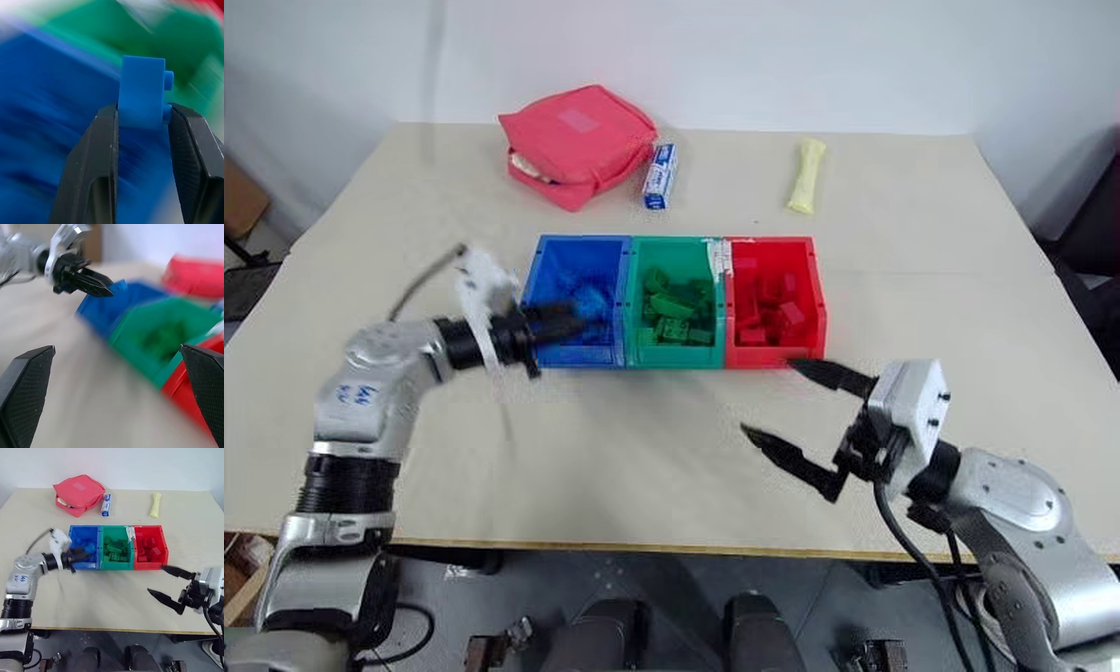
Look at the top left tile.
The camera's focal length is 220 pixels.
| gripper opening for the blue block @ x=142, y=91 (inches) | 0.7 |
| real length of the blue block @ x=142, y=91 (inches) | 1.2 |
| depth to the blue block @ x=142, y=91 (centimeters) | 8.9 |
